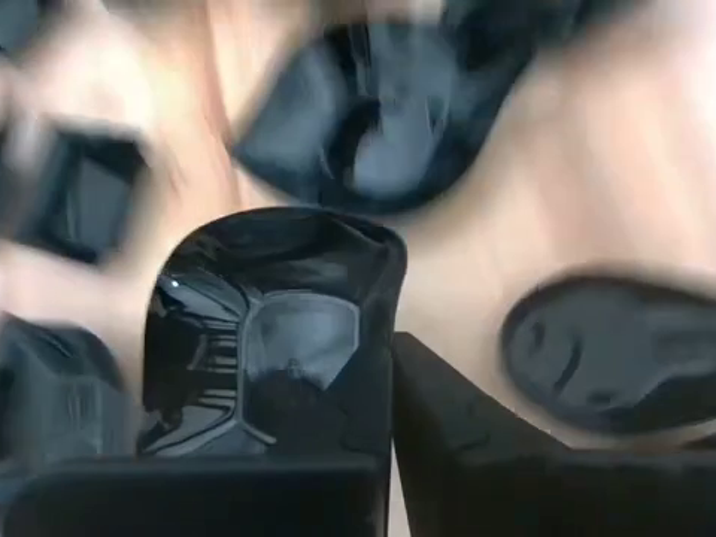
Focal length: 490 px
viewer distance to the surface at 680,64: 0.178 meters.
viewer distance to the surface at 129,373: 0.208 meters.
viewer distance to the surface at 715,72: 0.175 meters.
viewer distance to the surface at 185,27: 0.245 meters.
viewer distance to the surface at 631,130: 0.178 meters.
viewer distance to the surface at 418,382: 0.080 meters.
